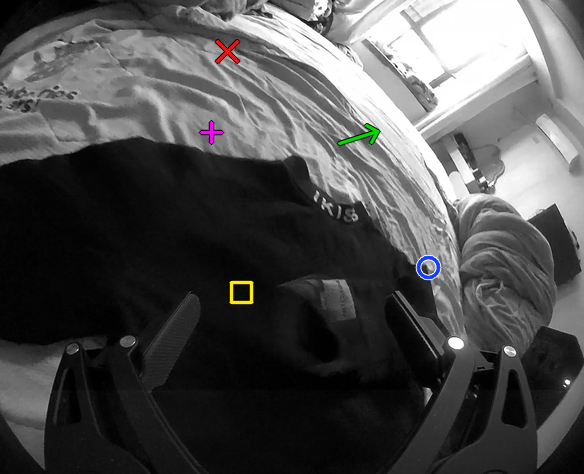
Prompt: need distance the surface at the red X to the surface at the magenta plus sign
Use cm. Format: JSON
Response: {"answer_cm": 21.9}

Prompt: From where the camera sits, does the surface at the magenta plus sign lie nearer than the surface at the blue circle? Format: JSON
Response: {"answer": true}

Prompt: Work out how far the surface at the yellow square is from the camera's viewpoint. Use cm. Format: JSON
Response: {"answer_cm": 17.0}

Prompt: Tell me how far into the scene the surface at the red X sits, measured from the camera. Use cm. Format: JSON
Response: {"answer_cm": 28.3}

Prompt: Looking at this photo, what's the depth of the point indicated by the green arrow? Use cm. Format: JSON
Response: {"answer_cm": 62.4}

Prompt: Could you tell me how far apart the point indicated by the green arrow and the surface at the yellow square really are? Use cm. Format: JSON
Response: {"answer_cm": 66.3}

